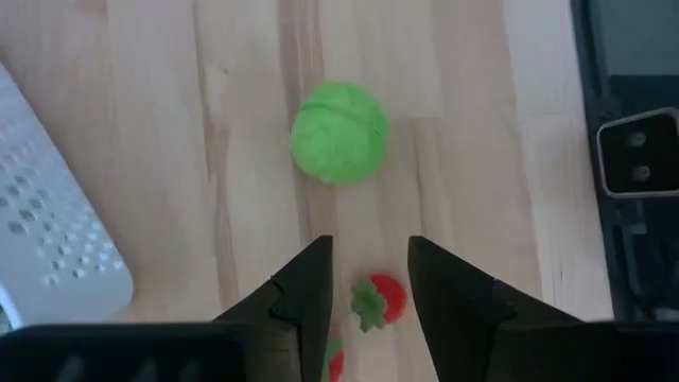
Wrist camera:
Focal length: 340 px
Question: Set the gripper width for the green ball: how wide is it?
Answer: ~46 mm

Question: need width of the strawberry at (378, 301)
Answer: ~29 mm

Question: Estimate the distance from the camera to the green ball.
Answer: ~160 mm

